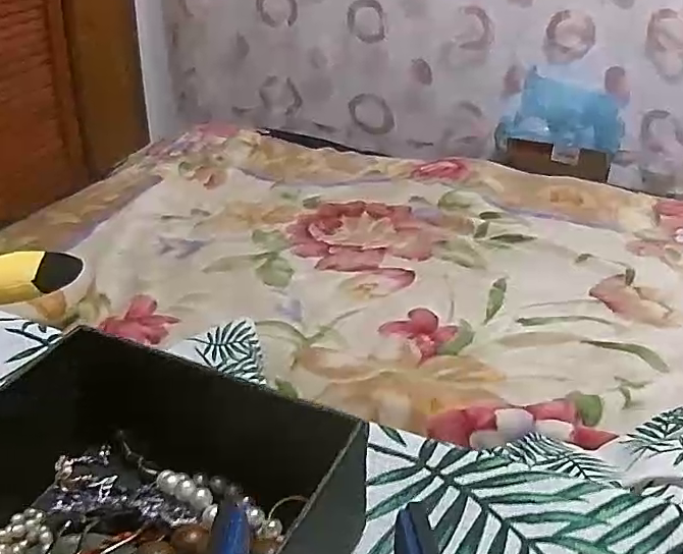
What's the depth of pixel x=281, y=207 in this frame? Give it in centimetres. Maybe 121cm.
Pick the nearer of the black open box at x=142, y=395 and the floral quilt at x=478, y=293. Should be the black open box.
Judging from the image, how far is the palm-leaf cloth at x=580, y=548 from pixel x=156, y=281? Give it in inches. ~33in
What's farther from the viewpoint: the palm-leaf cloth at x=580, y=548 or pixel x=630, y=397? Pixel x=630, y=397 is farther.
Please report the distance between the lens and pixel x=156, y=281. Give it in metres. Approximately 0.94m.
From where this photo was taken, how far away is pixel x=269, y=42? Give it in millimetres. I'd estimate 2082mm.
